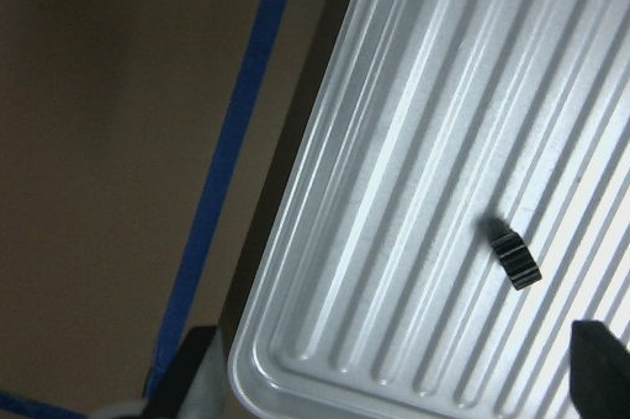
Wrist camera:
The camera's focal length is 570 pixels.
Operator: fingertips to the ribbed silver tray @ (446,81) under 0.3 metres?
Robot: Yes.
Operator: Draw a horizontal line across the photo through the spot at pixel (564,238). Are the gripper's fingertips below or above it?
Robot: Below.
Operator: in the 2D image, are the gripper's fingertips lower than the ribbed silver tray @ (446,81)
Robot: Yes.
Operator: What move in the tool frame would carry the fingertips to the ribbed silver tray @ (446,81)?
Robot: 0.027 metres to the right; 0.069 metres up; 0.077 metres forward.
